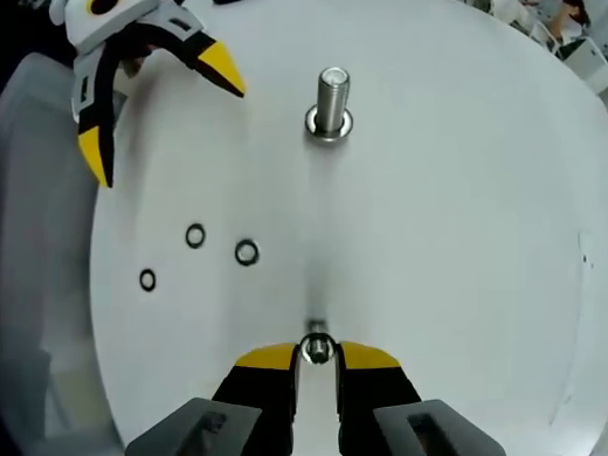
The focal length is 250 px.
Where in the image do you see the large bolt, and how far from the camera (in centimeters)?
(331, 101), 13.7 centimeters

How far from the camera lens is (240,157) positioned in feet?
0.612

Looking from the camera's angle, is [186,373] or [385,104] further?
[385,104]

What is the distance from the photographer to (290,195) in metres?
0.180

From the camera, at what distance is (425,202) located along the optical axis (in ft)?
0.583

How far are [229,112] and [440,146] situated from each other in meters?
0.187

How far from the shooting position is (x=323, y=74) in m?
0.124

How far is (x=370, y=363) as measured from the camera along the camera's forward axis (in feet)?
0.270

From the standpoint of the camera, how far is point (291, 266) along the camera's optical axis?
0.563ft

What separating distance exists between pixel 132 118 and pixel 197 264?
7.12 inches

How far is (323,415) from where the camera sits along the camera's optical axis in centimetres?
15.1

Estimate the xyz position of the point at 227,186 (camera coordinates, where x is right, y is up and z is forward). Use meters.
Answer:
(-0.059, 0.032, 0.183)

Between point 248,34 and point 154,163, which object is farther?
point 248,34

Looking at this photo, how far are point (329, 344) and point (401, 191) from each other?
0.124 metres

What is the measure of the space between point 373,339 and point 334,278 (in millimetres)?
54

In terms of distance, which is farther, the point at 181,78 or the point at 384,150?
the point at 181,78

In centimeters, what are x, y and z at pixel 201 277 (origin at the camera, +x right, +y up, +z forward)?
(-7.6, -3.7, 17.1)

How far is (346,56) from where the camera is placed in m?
0.205

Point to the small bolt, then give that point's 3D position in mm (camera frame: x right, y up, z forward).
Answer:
[318,346], at (8, -64, 123)
